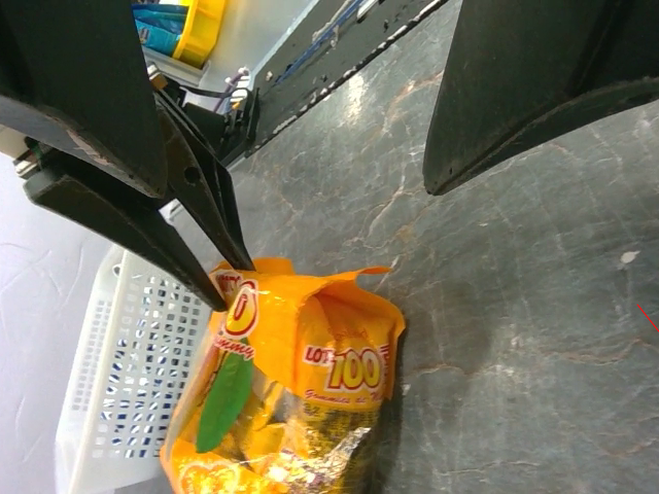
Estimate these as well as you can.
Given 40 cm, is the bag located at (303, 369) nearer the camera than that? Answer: yes
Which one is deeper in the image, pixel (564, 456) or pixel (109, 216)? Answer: Pixel (109, 216), by depth.
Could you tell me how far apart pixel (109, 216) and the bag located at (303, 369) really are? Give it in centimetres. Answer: Roughly 11.9 cm.
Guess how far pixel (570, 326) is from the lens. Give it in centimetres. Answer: About 15.4 cm.
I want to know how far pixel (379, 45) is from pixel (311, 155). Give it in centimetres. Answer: Around 9.6 cm, point to point.
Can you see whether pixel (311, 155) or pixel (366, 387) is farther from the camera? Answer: Probably pixel (311, 155).
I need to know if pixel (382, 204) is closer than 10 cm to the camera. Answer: no
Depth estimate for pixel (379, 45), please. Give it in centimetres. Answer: It's about 30.8 cm away.
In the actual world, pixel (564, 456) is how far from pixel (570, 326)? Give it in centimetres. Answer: Straight line: 4.1 cm.
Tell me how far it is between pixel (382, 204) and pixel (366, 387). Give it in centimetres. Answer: Around 10.8 cm.
